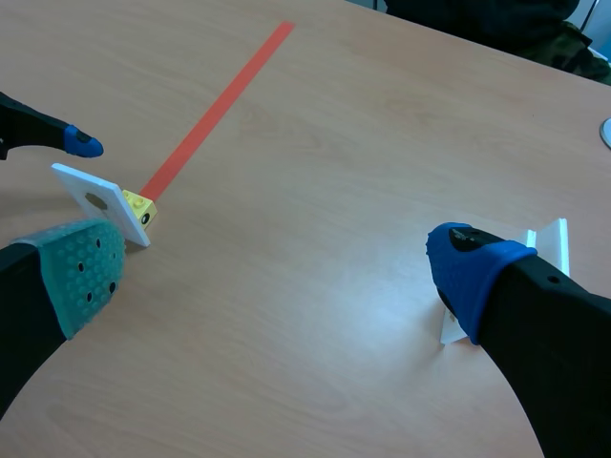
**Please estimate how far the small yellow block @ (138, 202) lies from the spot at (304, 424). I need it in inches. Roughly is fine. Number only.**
10

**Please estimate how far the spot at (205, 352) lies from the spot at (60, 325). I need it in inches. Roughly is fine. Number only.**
9

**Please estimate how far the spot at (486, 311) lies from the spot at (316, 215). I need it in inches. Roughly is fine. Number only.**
12

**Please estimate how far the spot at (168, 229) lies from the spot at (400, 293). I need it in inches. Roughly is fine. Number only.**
9

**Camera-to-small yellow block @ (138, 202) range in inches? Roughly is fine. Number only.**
14

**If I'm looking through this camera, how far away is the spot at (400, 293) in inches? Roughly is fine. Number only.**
14

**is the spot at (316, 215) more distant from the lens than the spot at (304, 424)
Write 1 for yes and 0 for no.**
1

